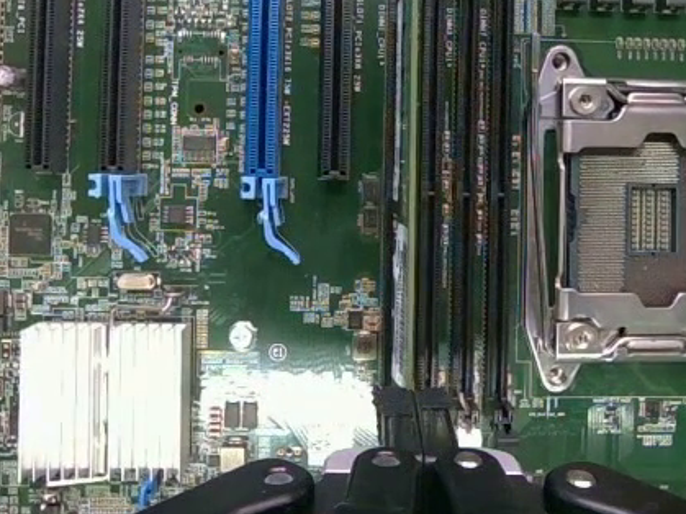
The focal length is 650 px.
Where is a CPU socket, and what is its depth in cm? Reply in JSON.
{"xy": [654, 241], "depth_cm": 19.4}
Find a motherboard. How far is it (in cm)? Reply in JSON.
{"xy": [290, 90], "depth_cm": 19.1}
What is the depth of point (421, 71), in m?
0.190
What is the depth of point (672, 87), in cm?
19.4
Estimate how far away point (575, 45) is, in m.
0.196
